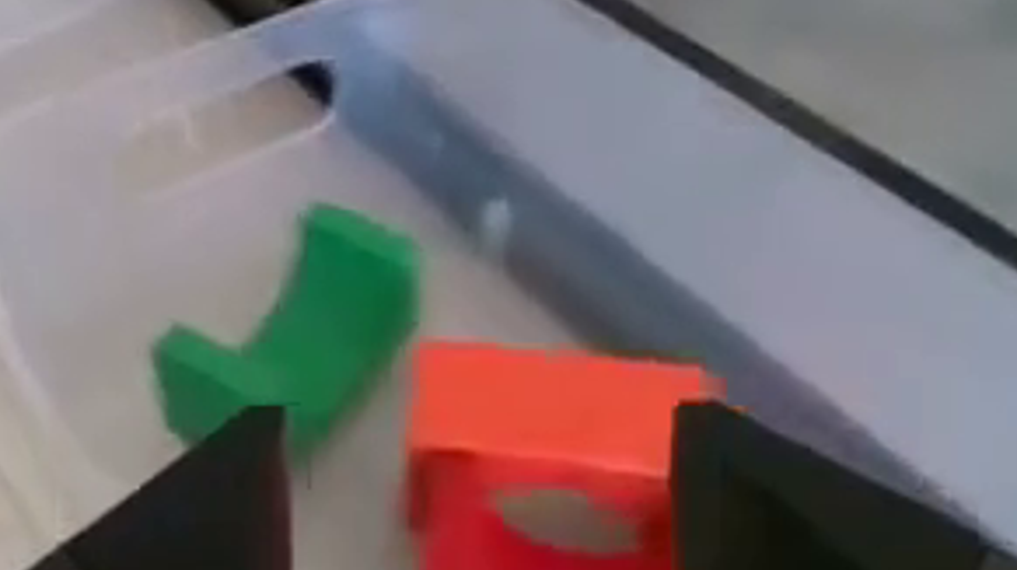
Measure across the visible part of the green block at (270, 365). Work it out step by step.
Real span ≈ 7.0 cm
Opposite edges: (182, 442), (411, 242)
Span in pixels = √((411 − 182)² + (442 − 242)²) = 304 px
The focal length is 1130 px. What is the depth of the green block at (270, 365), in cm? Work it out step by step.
Distance from the camera = focal length × real span ÷ span in pixels = 1130 × 7.0 ÷ 304 = 26.0 cm
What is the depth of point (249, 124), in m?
0.349
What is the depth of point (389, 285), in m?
0.262
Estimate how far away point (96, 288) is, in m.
0.297
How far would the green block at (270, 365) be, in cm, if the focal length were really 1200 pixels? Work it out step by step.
Distance from the camera = focal length × real span ÷ span in pixels = 1200 × 7.0 ÷ 304 = 27.6 cm
